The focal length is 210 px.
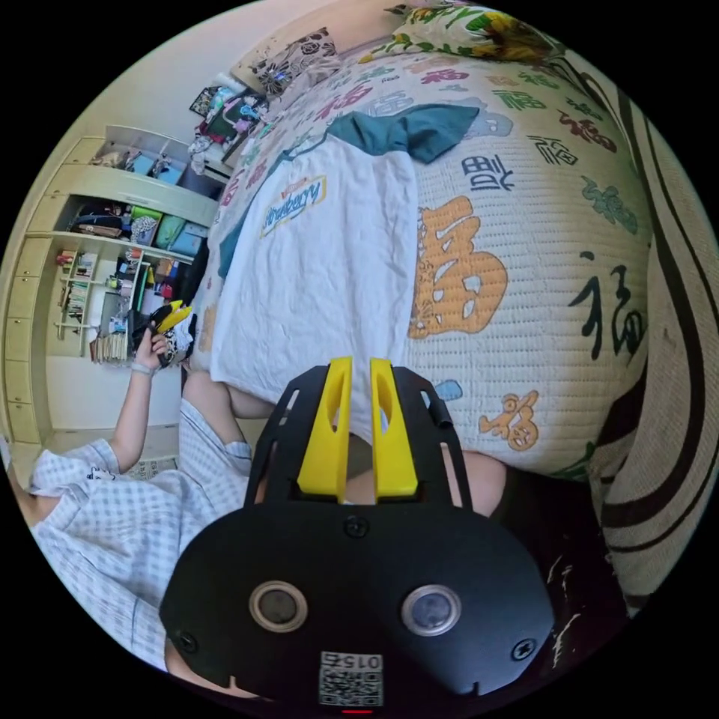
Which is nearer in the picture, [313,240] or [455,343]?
[455,343]

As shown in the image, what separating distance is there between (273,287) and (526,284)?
425 mm

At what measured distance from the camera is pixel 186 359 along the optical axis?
2.716 ft

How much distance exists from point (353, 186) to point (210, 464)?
67.8 cm

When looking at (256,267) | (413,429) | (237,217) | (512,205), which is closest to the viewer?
(413,429)

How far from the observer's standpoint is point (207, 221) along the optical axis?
2104mm

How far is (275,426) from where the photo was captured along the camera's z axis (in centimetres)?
7.8

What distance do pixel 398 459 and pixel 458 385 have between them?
0.548 ft

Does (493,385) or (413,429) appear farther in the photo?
(493,385)

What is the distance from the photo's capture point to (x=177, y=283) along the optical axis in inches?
84.23

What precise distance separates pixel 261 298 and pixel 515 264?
0.457 m

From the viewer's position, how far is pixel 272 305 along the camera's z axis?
396 mm

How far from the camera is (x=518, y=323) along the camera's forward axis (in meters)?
0.174

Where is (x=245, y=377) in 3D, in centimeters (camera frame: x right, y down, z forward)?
(-27.5, 2.7, 47.9)

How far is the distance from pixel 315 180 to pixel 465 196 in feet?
1.103

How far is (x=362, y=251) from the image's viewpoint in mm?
282

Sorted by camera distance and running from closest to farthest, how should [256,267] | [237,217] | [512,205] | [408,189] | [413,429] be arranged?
[413,429] → [512,205] → [408,189] → [256,267] → [237,217]

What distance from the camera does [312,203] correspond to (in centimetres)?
35.1

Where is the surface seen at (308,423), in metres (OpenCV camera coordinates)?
(-0.019, 0.022, 0.080)

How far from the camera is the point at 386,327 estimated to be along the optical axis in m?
0.256

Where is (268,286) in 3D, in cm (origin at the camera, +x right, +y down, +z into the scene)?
(-18.8, -17.2, 41.0)

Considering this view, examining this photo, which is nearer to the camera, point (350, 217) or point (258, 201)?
point (350, 217)

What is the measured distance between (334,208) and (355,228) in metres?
0.082
